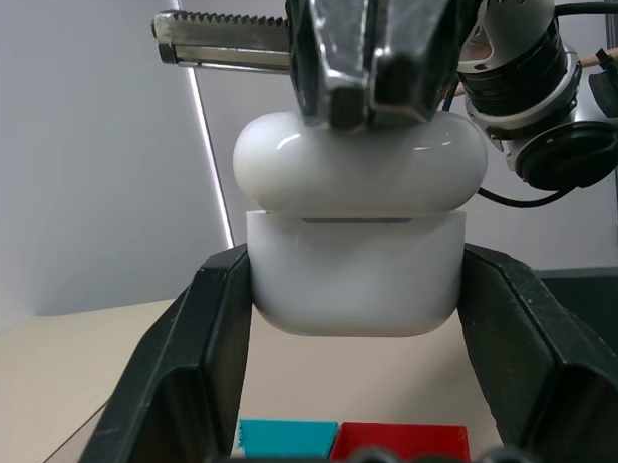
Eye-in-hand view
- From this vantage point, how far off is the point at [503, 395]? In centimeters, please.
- approximately 7.0 cm
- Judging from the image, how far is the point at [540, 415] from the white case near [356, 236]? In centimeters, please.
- approximately 4.4 cm
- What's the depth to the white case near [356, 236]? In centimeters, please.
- approximately 8.2 cm
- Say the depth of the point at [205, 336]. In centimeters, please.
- approximately 6.3 cm
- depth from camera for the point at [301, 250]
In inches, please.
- approximately 3.3 in
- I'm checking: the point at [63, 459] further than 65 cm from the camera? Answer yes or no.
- no
